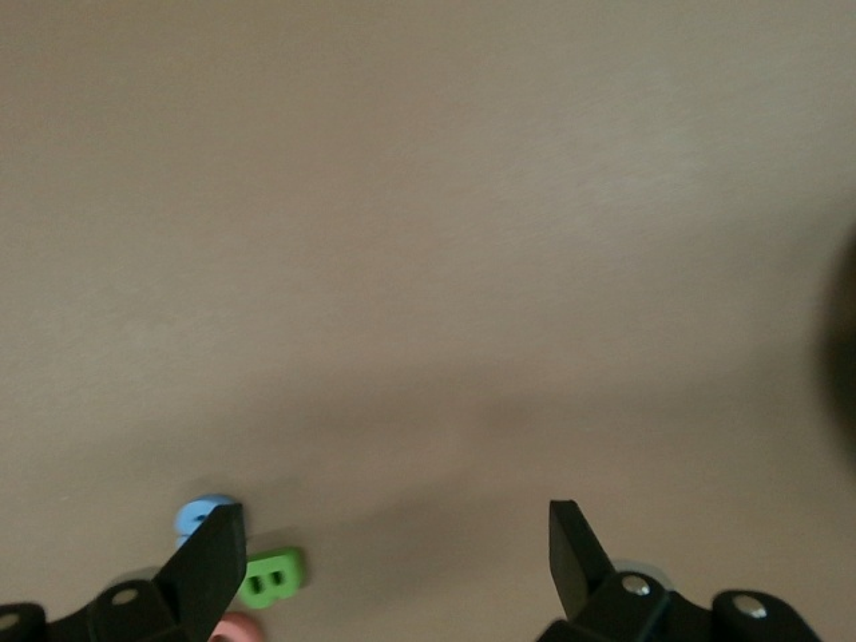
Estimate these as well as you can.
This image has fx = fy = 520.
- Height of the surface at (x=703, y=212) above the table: 0.00 m
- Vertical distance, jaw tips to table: 0.09 m
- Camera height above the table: 0.25 m
